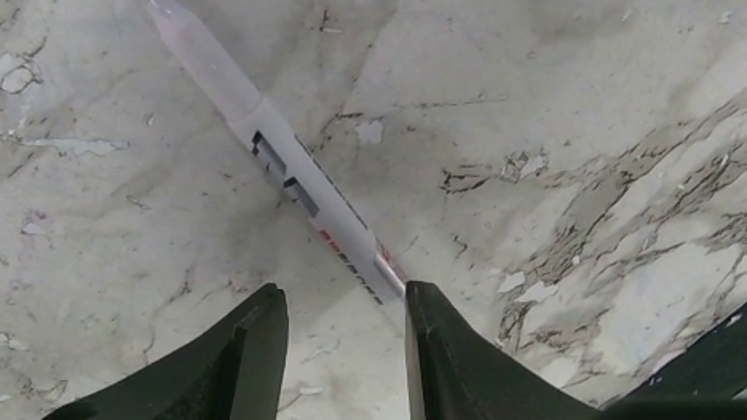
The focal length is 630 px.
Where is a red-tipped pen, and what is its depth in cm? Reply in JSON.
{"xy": [259, 120], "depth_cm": 13.5}
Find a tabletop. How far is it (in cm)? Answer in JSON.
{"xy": [624, 18], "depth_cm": 14.6}
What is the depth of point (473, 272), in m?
0.176
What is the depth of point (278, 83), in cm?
13.3
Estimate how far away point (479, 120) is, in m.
0.151
